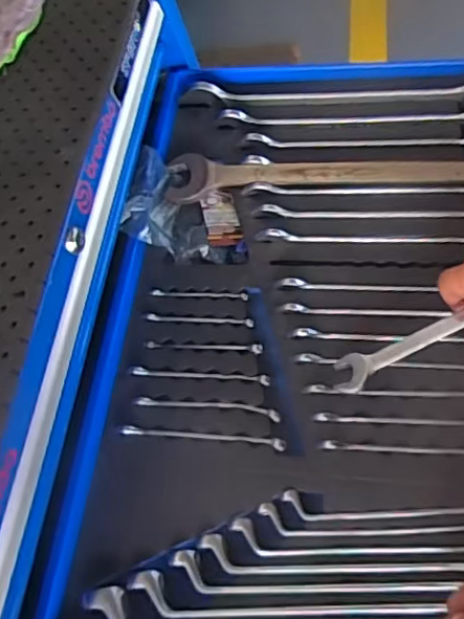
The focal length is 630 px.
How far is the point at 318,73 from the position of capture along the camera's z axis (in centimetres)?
68.4

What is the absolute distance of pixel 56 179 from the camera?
1.643ft

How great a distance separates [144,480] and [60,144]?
28.5cm

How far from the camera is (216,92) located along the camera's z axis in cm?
69.7

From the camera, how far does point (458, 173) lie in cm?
58.5

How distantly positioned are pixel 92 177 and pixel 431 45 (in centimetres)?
187.1

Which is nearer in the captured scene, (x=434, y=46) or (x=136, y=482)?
(x=136, y=482)

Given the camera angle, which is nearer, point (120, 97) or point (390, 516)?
point (390, 516)

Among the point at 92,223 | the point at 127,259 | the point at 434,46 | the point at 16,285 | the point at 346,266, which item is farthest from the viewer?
the point at 434,46

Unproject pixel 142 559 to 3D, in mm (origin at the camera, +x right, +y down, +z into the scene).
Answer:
(-69, 201, 534)

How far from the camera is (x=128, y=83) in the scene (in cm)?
58.6

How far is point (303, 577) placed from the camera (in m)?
0.497

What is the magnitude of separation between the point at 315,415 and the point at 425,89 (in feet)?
1.199

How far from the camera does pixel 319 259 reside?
1.985 ft

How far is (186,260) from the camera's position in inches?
25.23

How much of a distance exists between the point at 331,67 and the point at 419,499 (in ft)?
1.503

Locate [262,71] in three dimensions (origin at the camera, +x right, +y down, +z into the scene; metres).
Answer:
(0.036, -0.267, 0.699)

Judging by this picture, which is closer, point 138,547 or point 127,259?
point 138,547

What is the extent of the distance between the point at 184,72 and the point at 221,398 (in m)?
0.390

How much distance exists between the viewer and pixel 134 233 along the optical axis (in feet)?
2.109

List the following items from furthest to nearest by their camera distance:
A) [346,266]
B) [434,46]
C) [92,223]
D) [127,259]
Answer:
1. [434,46]
2. [127,259]
3. [346,266]
4. [92,223]

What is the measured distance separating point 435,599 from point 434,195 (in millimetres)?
356

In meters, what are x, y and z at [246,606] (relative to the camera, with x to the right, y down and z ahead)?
(0.014, 0.226, 0.497)
